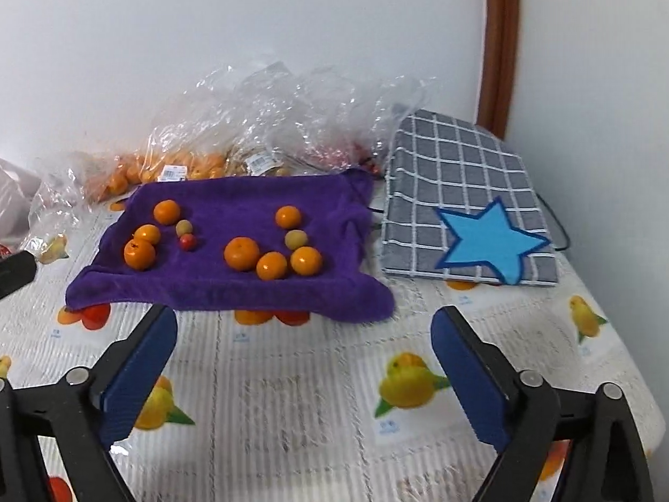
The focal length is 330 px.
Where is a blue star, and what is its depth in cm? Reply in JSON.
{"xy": [486, 240], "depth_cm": 37.4}
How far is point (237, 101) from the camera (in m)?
0.557
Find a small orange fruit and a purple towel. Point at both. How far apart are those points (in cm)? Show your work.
Small orange fruit: at (243, 252), depth ≈ 37.5 cm
Purple towel: at (222, 208), depth ≈ 49.3 cm
Difference in the image plane ≈ 7.6 cm
Depth difference = 49.3 − 37.5 = 11.8 cm
Straight-line distance = √(difference in the image plane² + depth difference²) = √(7.6² + 11.8²) = 14.0 cm
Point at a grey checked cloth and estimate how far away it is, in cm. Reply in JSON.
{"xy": [447, 162], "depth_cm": 47.3}
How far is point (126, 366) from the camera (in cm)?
7.4
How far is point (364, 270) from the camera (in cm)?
38.3
